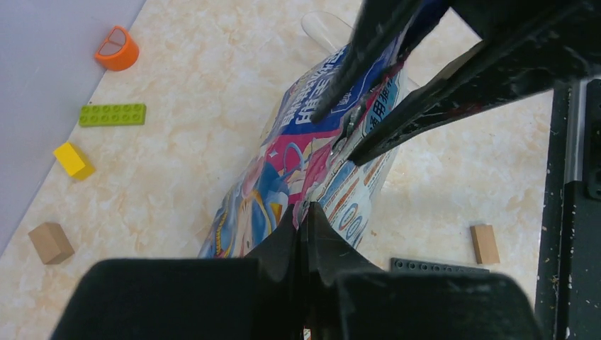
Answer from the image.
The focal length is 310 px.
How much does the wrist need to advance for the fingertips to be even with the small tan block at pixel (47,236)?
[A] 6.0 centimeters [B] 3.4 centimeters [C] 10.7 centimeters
C
